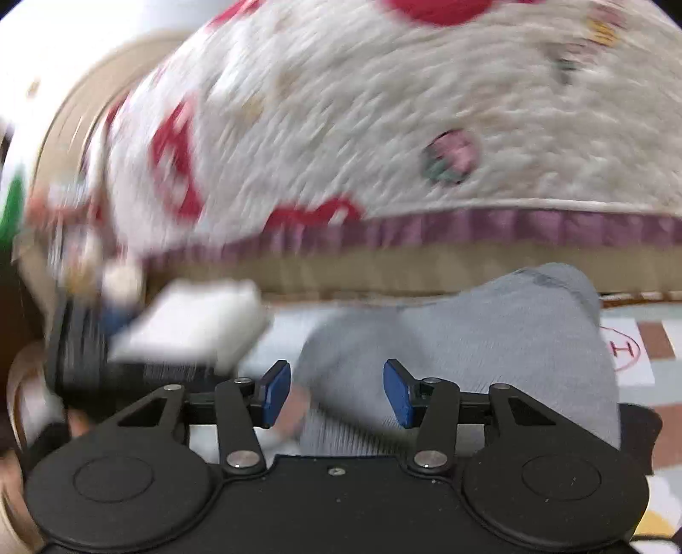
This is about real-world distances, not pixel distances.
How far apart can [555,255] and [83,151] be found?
3.706 feet

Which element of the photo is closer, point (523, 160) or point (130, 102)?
point (523, 160)

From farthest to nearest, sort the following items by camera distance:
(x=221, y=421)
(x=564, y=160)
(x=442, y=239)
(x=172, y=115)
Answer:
(x=172, y=115) → (x=442, y=239) → (x=564, y=160) → (x=221, y=421)

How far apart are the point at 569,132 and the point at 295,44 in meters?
0.355

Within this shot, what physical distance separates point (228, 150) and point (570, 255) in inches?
20.67

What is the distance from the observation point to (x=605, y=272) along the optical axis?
303mm

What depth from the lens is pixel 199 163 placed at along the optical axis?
19.68 inches

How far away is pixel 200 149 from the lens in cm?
47.8

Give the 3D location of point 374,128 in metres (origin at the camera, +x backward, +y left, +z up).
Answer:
(-0.355, -0.048, 0.208)

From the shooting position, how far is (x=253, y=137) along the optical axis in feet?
1.423

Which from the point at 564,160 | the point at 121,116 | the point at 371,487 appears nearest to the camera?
the point at 371,487

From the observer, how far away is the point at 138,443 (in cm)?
5.5

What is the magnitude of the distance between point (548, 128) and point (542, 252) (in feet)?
0.518

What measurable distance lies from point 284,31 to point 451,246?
38.0 cm

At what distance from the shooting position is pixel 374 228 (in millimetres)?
439

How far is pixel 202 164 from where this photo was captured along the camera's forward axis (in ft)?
1.624

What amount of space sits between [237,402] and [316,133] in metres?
0.393

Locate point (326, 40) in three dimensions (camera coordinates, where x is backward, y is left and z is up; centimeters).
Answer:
(-30.7, 1.1, 32.4)

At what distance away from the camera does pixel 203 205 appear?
1.815 feet

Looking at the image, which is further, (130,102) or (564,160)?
(130,102)

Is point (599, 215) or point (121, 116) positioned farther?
point (121, 116)

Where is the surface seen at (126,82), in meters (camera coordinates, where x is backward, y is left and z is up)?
(-0.544, 0.534, 0.551)

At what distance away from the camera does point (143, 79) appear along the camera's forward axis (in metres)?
0.504
